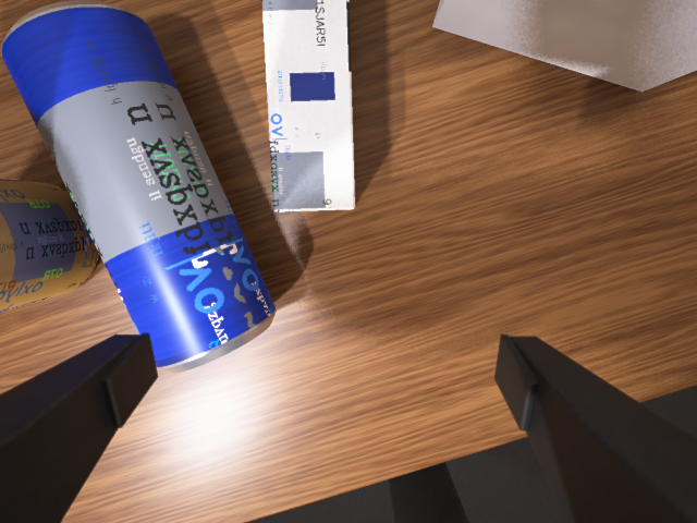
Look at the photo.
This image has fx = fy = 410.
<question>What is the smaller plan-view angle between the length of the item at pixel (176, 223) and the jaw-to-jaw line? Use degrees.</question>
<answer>67 degrees</answer>
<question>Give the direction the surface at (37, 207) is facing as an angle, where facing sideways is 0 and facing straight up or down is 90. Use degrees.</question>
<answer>0 degrees</answer>
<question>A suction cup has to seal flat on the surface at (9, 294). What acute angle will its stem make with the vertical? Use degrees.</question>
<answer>90 degrees</answer>
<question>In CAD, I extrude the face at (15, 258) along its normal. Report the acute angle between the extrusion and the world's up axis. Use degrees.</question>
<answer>90 degrees</answer>
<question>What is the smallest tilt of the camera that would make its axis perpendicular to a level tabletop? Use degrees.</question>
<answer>7 degrees</answer>
